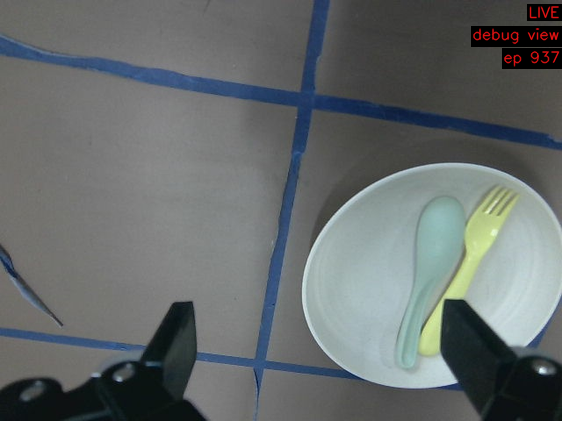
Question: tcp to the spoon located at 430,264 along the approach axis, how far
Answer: 6.2 in

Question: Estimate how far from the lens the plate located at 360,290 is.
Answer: 13.4 in

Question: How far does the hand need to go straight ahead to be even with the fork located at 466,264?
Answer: 6.1 in

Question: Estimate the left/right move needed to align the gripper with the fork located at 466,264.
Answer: right by 4.8 in

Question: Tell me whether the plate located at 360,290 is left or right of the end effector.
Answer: right

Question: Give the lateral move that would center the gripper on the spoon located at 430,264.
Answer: right by 3.8 in

